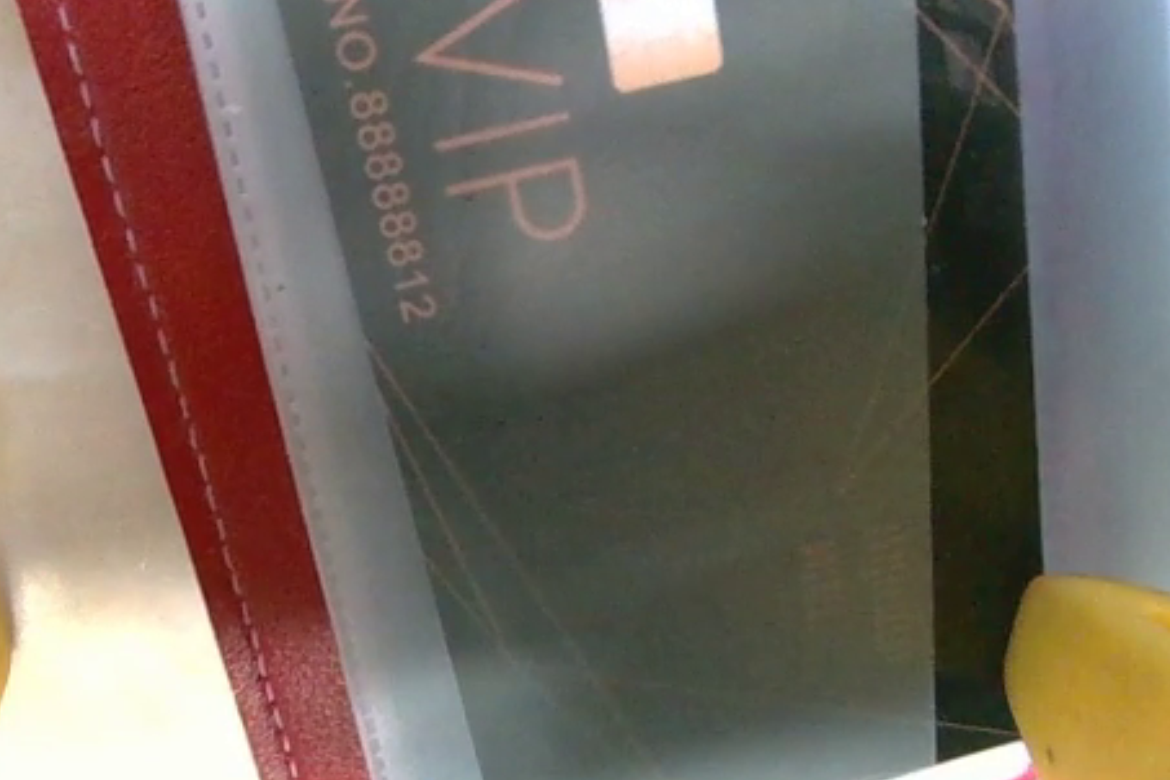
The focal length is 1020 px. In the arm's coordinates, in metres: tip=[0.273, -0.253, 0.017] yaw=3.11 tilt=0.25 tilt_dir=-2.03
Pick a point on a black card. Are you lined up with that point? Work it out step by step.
Black card: pixel (724, 399)
Spot straight below the gripper: (508, 619)
Error right in the image ≈ 0.017 m
Error up in the image ≈ 0.023 m
Image right, in the arm's axes = (cos(yaw), sin(yaw)) = (cos(3.11), sin(3.11)) = (-1.000, 0.032)
Image up, in the arm's axes = (-sin(yaw), cos(yaw)) = (-0.032, -1.000)
Move = error right * image right + error up * image up = 0.017 * (-1.000, 0.032) + 0.023 * (-0.032, -1.000) = (-0.018, -0.022) m
Goal = tip + move = (0.273, -0.253) + (-0.018, -0.022) = (0.255, -0.275) m
Distance to move = sqrt((-0.018)^2 + (-0.022)^2) = 0.028 m
Lined up (within 0.02 m)? 0.028 >= 0.02, so no
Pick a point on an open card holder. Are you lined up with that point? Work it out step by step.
Open card holder: pixel (117, 269)
Spot straight below the gripper: (508, 619)
Error right in the image ≈ -0.033 m
Error up in the image ≈ 0.034 m
Image right, in the arm's axes = (cos(yaw), sin(yaw)) = (cos(3.11), sin(3.11)) = (-1.000, 0.032)
Image up, in the arm's axes = (-sin(yaw), cos(yaw)) = (-0.032, -1.000)
Move = error right * image right + error up * image up = -0.033 * (-1.000, 0.032) + 0.034 * (-0.032, -1.000) = (0.032, -0.035) m
Goal = tip + move = (0.273, -0.253) + (0.032, -0.035) = (0.305, -0.288) m
Distance to move = sqrt(0.032^2 + (-0.035)^2) = 0.047 m
Lined up (within 0.02 m)? 0.047 >= 0.02, so no
